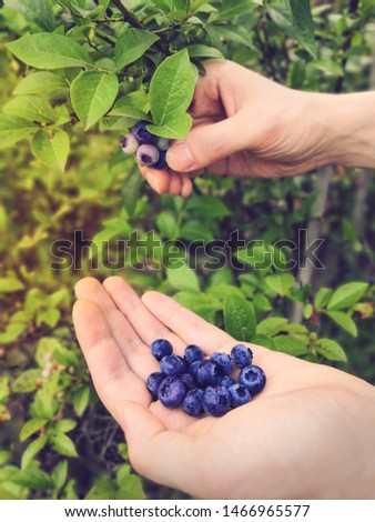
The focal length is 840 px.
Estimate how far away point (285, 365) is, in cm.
44.9
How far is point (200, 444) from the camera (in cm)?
39.1
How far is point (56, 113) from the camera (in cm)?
43.5
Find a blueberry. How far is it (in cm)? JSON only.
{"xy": [171, 392], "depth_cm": 43.6}
